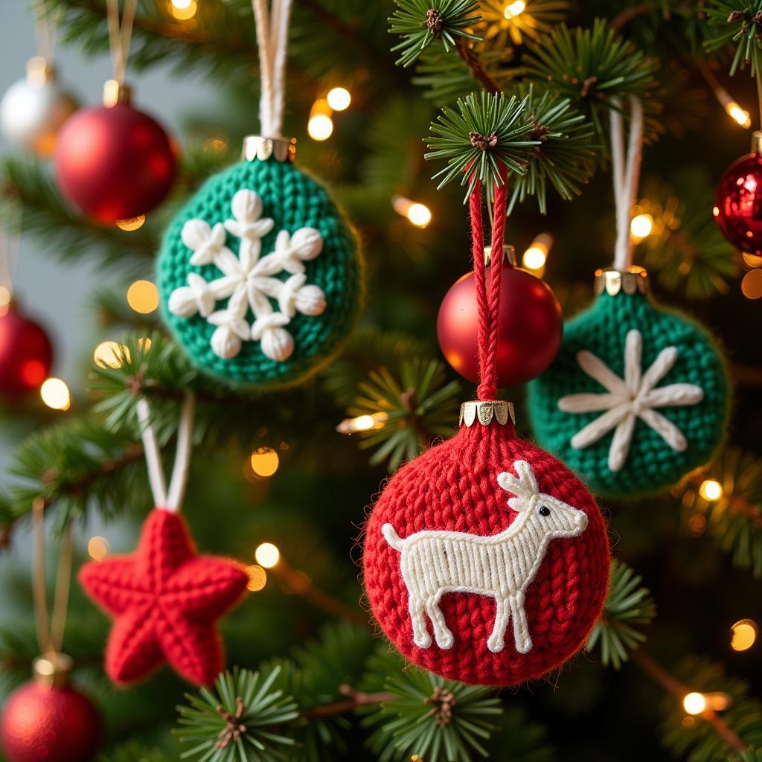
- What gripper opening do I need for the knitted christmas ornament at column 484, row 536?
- 74 mm
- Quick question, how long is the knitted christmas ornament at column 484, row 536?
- 155 mm
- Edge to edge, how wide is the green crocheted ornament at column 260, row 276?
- 75 mm
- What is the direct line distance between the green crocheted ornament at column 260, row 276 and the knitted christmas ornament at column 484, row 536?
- 136 mm
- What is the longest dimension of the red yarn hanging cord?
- 76 mm
